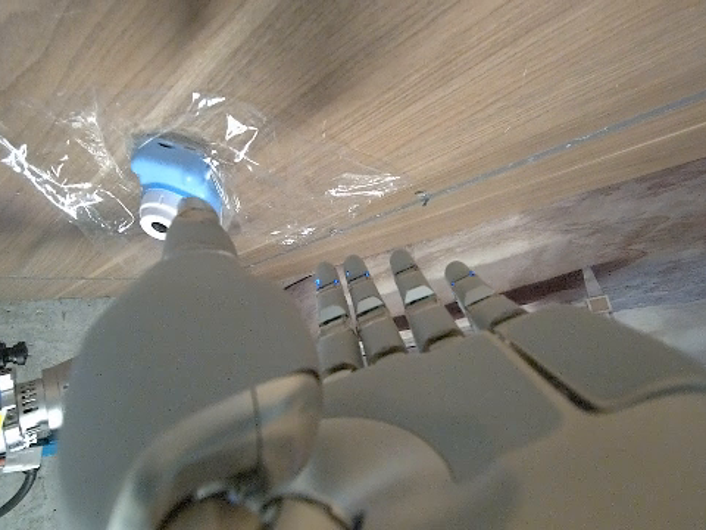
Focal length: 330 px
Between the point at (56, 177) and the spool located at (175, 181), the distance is 11.9 cm.
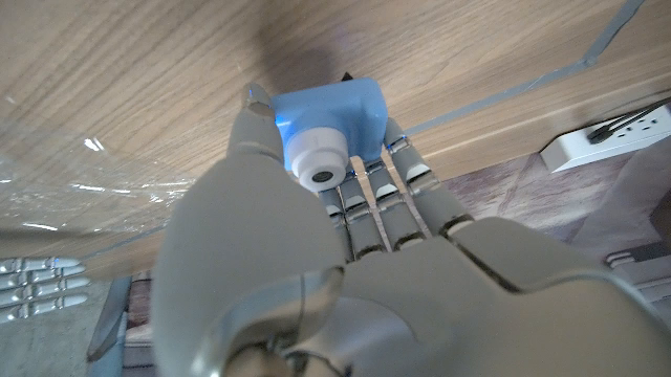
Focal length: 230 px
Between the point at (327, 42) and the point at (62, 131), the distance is 22.7 cm.
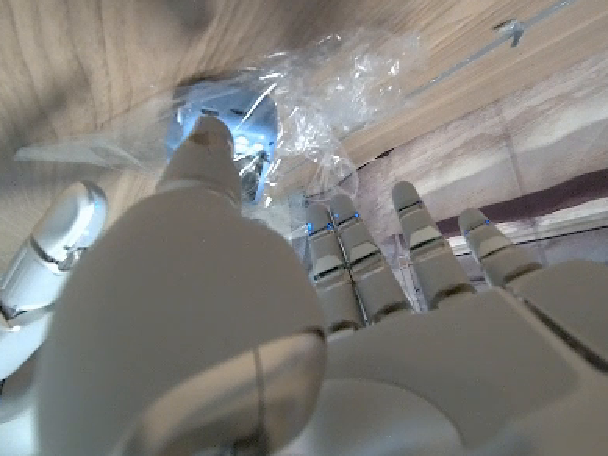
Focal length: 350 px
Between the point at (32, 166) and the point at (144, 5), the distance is 17.1 cm.
